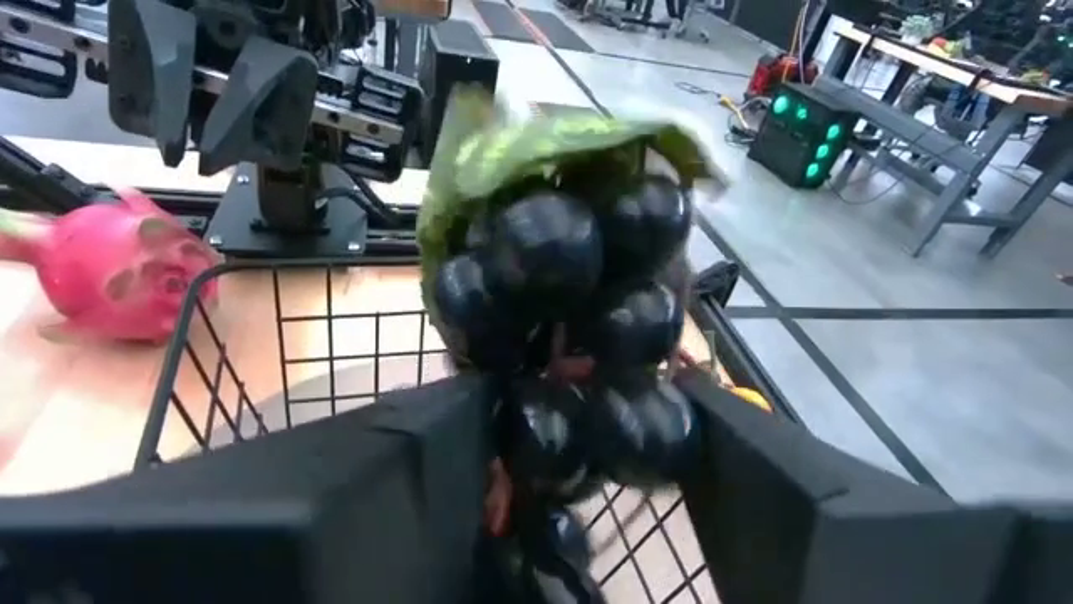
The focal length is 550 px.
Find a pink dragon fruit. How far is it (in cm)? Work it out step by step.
Location: (118, 259)
Opposite edges: (109, 203), (109, 338)
Size in the image = 338 - 203 = 135 px
Physical size ≈ 8.2 cm
Distance = focal length × physical size / size in the image = 550 × 8.2 / 135 = 33.4 cm
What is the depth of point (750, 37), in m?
5.155
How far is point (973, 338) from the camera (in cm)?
215.7
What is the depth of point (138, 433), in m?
0.313
